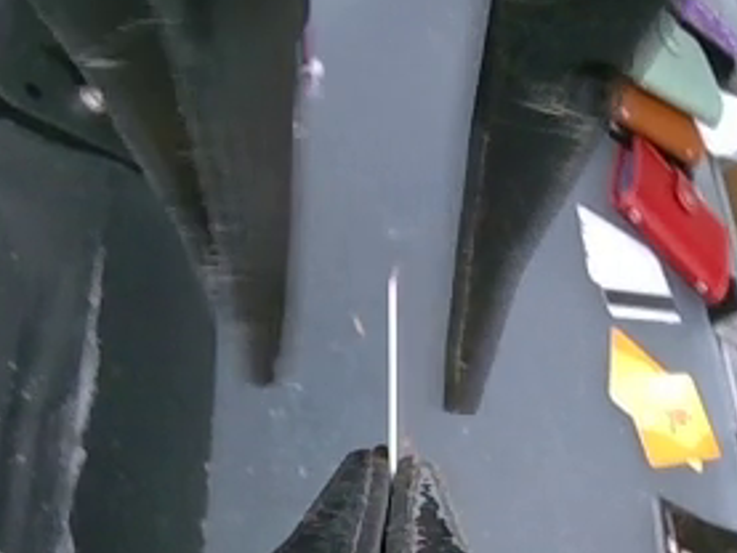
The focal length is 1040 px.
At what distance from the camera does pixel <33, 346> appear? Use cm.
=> 34.0 centimeters
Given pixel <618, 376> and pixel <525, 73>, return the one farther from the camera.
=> pixel <618, 376>
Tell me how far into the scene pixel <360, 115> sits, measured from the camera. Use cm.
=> 52.0 centimeters
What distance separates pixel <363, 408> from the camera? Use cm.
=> 42.6 centimeters
